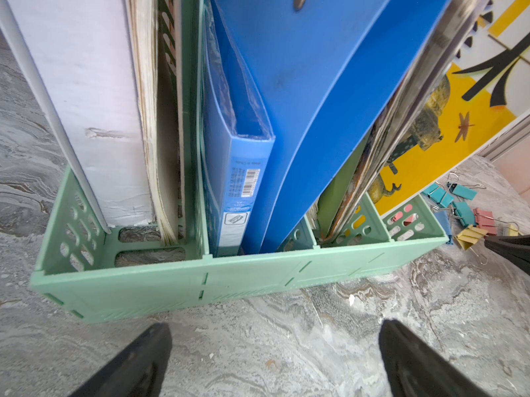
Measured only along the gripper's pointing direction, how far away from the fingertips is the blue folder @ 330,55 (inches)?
1in
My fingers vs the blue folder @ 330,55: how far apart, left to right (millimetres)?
right 18mm
